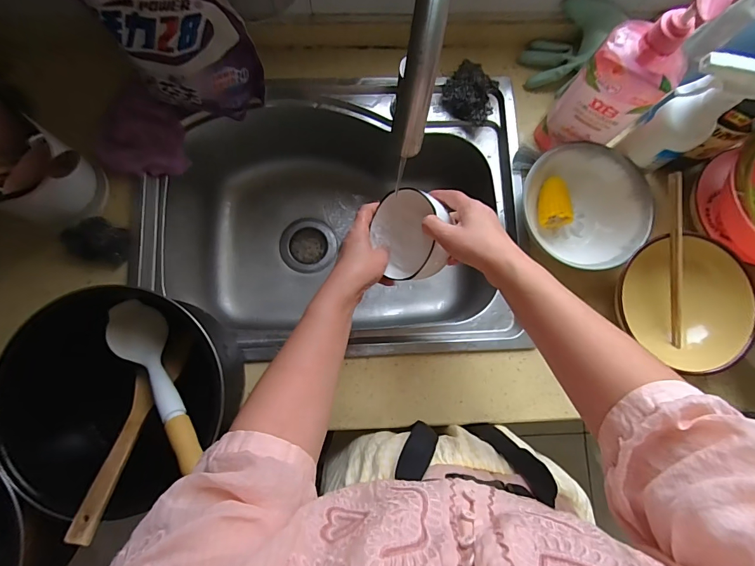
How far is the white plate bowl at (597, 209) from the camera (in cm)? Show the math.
Edges: (523, 206), (654, 206)
True size: about 18.7 cm
Size in pixels = 654 - 523 = 131 px
Focal length: about 390 px
Depth = focal length * true size / size in pixels = 390 * 18.7 / 131 = 55.7 cm
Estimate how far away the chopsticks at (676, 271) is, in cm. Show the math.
Edges: (675, 172), (677, 348)
True size: about 23.4 cm
Size in pixels = sqrt((677 - 675)^2 + (348 - 172)^2) = 176 px
Depth = focal length * true size / size in pixels = 390 * 23.4 / 176 = 51.9 cm
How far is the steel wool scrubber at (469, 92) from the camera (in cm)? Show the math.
Edges: (480, 64), (458, 119)
True size: about 9.1 cm
Size in pixels = sqrt((480 - 458)^2 + (119 - 64)^2) = 59 px
Depth = focal length * true size / size in pixels = 390 * 9.1 / 59 = 60.2 cm
